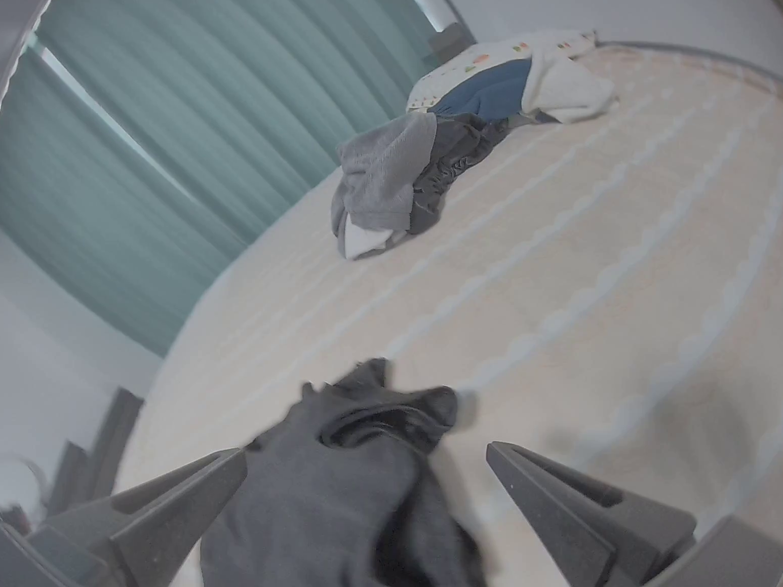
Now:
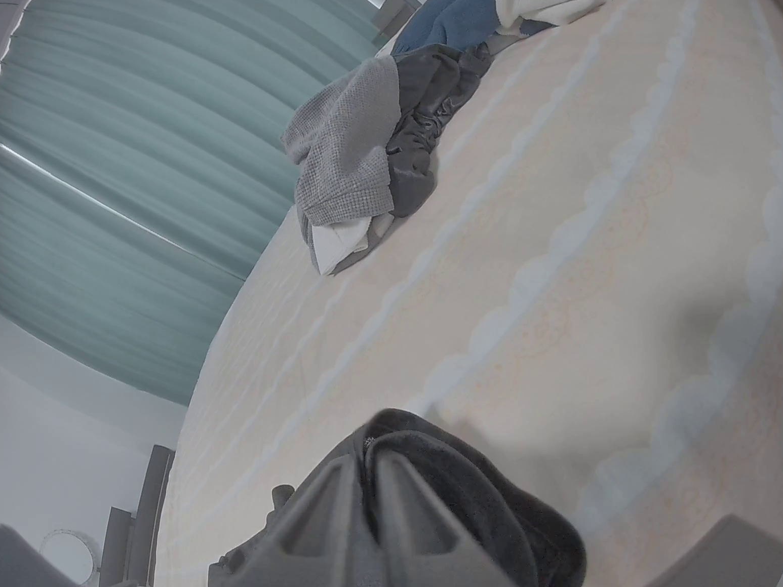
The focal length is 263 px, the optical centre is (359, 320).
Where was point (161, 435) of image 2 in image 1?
[129, 379]
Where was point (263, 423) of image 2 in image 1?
[279, 355]
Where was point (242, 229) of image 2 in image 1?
[255, 197]
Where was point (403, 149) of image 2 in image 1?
[424, 190]
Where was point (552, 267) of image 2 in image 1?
[483, 282]
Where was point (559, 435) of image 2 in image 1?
[467, 350]
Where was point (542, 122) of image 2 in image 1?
[512, 201]
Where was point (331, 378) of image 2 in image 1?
[347, 324]
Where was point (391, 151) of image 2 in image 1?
[416, 190]
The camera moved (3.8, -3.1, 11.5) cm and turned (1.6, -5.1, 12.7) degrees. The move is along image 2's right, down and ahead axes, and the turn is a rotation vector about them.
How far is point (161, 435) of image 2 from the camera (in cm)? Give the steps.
In image 1: (129, 379)
Lens distortion: too large to triangulate
Depth by eye: about 189.9 cm
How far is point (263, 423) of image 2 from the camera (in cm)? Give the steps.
In image 1: (279, 355)
Lens distortion: too large to triangulate
Depth by eye: about 27.0 cm
